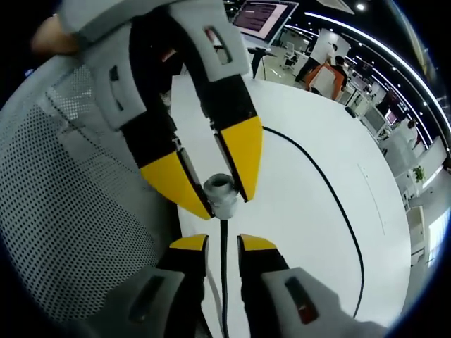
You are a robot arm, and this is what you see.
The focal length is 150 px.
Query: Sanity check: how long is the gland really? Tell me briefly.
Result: Somewhere around 29 millimeters.
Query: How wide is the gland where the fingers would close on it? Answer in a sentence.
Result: I'd estimate 18 millimeters.
